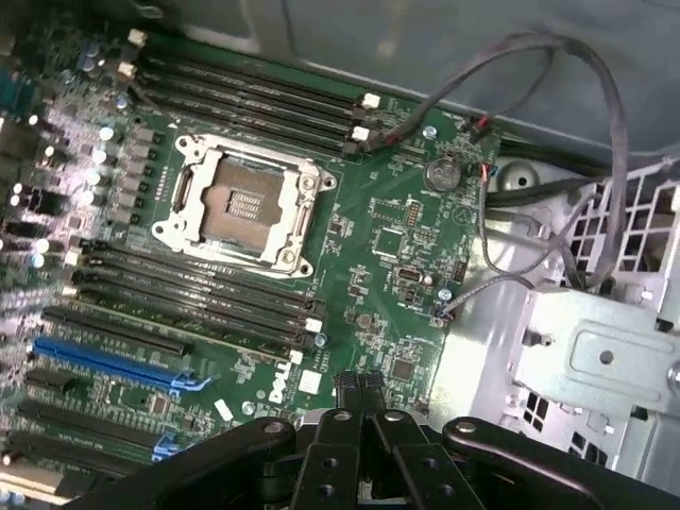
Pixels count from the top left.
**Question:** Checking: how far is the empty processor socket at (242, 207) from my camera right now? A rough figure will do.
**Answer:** 259 mm

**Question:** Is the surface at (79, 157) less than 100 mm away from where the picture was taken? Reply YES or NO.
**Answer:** NO

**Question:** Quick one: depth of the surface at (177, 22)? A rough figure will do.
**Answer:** 253 mm

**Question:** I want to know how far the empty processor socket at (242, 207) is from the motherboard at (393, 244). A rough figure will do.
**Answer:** 96 mm

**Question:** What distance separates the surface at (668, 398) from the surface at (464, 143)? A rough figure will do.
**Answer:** 169 mm

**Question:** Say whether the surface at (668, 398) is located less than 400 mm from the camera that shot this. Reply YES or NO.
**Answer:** YES

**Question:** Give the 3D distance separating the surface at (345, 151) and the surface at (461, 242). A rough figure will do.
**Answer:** 91 mm

